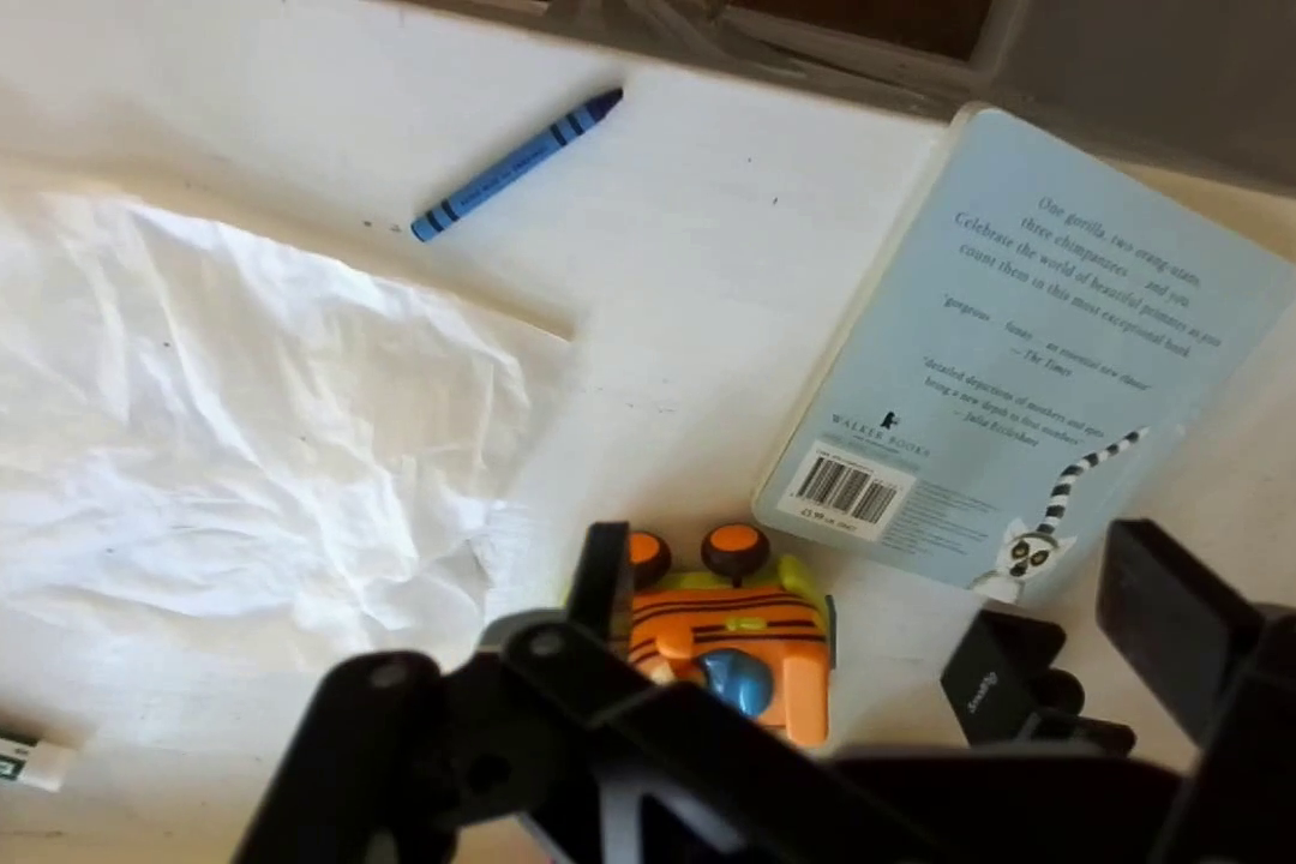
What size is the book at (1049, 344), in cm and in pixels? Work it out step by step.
Actual size ≈ 19.2 cm
Endpoints: (926, 575), (1136, 182)
Apparent size = √((1136 − 926)² + (575 − 182)²) = 446 px
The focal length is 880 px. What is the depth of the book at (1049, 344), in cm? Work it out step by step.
Depth = focal length × actual size / apparent size = 880 × 19.2 / 446 = 37.9 cm
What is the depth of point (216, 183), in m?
0.288
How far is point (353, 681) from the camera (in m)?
0.105
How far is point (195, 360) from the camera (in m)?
0.309
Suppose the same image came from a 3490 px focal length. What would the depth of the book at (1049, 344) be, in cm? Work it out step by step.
Depth = focal length × actual size / apparent size = 3490 × 19.2 / 446 = 150.2 cm
